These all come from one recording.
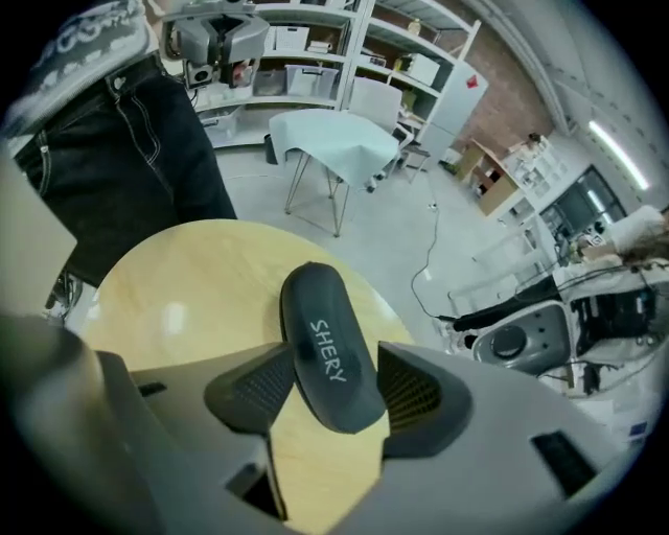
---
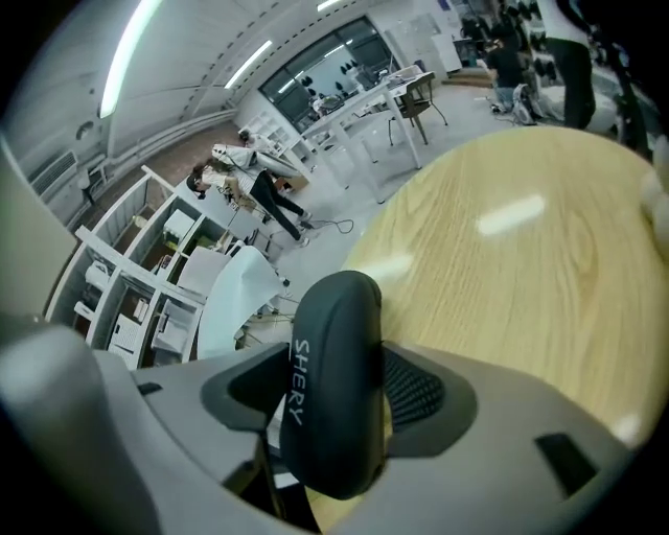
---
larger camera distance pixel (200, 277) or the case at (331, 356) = pixel (200, 277)
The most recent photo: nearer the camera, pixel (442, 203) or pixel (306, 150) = pixel (442, 203)
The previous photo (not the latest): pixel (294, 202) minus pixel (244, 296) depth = 1.03 metres
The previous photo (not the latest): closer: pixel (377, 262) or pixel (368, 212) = pixel (377, 262)
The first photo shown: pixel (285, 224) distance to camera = 1.10 metres
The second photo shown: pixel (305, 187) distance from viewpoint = 2.72 metres
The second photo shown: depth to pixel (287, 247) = 1.93 metres
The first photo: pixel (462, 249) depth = 1.36 metres
